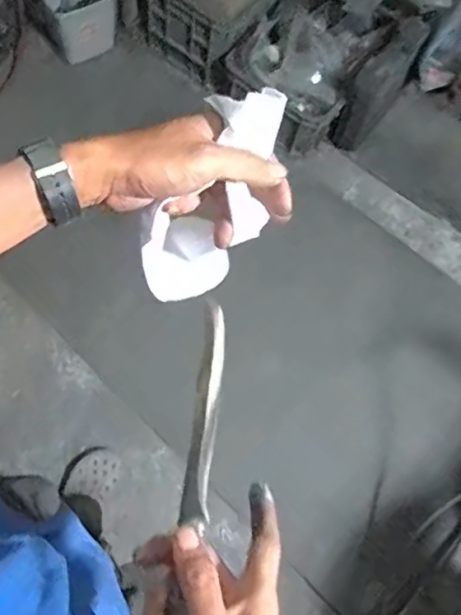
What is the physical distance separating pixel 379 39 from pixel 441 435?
104.6 cm

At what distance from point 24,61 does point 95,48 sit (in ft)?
0.736

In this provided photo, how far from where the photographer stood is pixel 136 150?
35.6cm

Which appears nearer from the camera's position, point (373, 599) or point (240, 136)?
point (240, 136)

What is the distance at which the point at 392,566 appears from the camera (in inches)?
49.80

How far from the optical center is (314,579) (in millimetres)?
1298

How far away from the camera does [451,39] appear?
4.523 feet

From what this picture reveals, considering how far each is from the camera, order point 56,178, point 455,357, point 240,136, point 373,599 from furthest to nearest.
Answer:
1. point 455,357
2. point 373,599
3. point 240,136
4. point 56,178

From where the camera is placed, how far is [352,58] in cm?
152.5

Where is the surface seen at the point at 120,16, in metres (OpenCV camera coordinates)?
(-0.319, -0.848, 1.468)

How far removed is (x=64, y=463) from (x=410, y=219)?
109.7 cm

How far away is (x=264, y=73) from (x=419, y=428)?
0.974 meters

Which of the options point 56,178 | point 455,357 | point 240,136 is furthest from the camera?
point 455,357

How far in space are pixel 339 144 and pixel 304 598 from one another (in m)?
1.133

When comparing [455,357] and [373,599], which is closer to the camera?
[373,599]

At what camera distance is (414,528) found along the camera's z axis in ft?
4.209

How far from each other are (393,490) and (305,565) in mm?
258

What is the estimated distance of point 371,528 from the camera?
1303mm

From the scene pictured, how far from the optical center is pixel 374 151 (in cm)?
174.5

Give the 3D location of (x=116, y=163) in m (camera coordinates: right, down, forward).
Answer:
(-0.077, -0.098, 0.352)

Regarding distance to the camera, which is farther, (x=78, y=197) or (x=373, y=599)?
(x=373, y=599)

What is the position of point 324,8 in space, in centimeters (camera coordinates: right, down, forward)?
(27.1, -86.8, 152.1)

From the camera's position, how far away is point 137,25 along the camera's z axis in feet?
4.919
